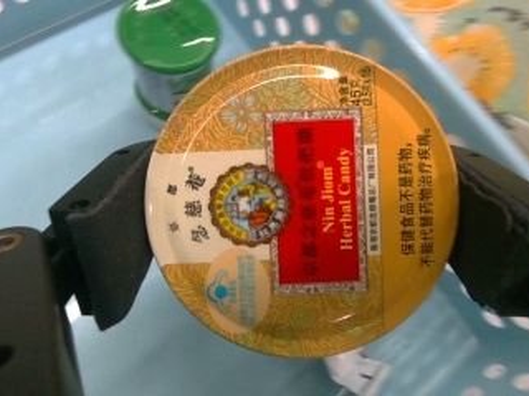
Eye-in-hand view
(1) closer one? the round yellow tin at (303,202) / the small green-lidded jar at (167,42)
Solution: the round yellow tin
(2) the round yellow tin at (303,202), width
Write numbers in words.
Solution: sixty-three millimetres
